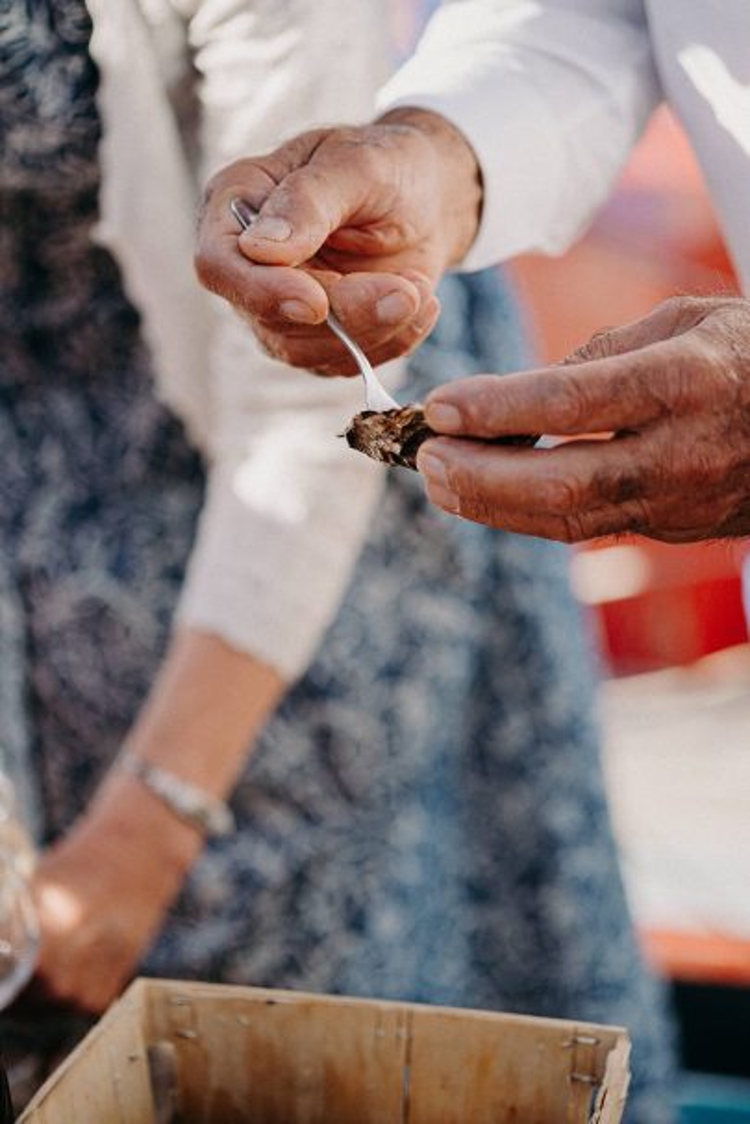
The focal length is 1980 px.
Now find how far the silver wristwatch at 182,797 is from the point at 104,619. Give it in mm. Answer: ~127 mm
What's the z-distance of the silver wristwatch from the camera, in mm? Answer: I'd estimate 868 mm.
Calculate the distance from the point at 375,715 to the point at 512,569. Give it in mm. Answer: Roughly 110 mm.
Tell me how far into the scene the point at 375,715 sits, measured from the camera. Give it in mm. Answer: Somewhere near 962 mm.
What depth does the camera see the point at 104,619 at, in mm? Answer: It's 958 mm away.
